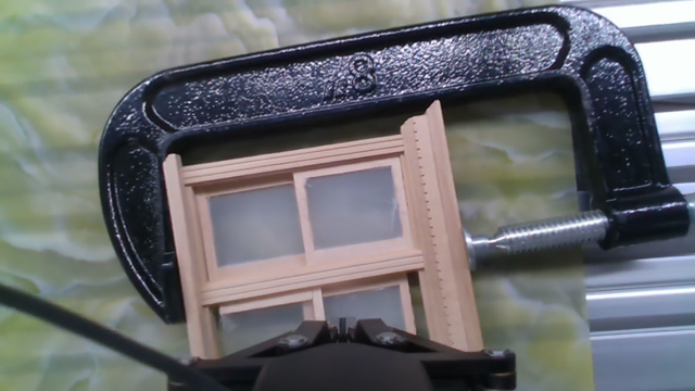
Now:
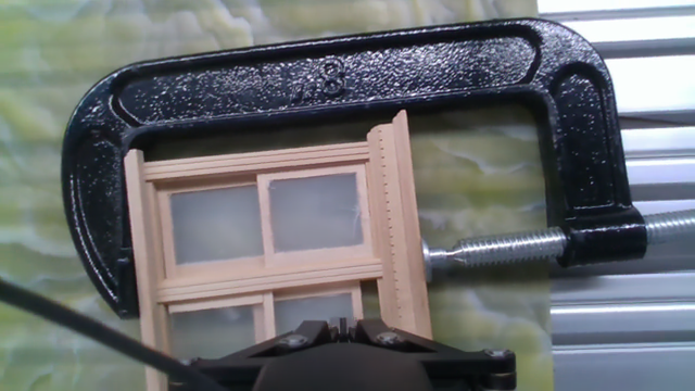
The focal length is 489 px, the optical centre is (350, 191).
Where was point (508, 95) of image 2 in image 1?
[540, 81]
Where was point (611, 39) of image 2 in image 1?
[634, 25]
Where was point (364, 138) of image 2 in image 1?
[397, 131]
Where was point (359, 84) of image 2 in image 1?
[390, 78]
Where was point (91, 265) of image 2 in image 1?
[134, 272]
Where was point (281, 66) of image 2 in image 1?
[311, 65]
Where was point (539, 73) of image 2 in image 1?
[569, 58]
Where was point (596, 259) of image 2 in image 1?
[638, 239]
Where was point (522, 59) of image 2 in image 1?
[551, 45]
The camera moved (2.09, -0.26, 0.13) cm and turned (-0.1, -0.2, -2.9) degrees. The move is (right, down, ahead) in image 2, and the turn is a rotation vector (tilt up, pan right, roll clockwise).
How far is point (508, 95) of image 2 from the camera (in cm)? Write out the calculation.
Match in image 1: (540, 81)
Lens distortion: small
With the camera's turn undone = (540, 81) rotated by (0.1, 0.2, 2.9) degrees = (547, 90)
Disparity in x = 547 - 508 = 39 px
Pixels from centre = 547 - 350 = 197 px
Depth = (focal length · move right - pixels from centre · move ahead) / disparity = (489 · 2.09 - 197 · 0.13) / 39 = (1022.01 - 25.61) / 39 = 996.4 / 39 = 25.5 cm
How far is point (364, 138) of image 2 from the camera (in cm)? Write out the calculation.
Match in image 1: (397, 131)
Lens distortion: small
With the camera's turn undone = (397, 131) rotated by (0.1, 0.2, 2.9) degrees = (402, 133)
Disparity in x = 402 - 364 = 38 px
Pixels from centre = 402 - 350 = 52 px
Depth = (focal length · move right - pixels from centre · move ahead) / disparity = (489 · 2.09 - 52 · 0.13) / 38 = (1022.01 - 6.76) / 38 = 1015.25 / 38 = 26.7 cm
